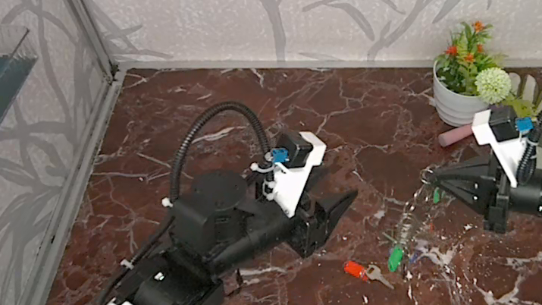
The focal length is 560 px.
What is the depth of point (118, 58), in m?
1.266
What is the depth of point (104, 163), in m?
1.079
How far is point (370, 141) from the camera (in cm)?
111.1
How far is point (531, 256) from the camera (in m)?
0.951
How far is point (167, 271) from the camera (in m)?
0.557
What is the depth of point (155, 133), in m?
1.126
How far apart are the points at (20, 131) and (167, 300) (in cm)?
61.3
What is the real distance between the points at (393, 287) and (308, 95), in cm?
45.5
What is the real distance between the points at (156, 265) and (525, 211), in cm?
42.1
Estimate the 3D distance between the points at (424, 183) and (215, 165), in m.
0.500
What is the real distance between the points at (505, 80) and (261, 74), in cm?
53.3
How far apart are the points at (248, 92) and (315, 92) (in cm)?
14.7
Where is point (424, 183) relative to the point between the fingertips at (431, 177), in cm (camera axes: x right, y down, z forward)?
-0.8, 0.9, 1.0
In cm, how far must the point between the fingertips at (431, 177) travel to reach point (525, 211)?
12.2
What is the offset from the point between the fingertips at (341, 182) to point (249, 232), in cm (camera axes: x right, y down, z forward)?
-9.9, 4.1, -10.9
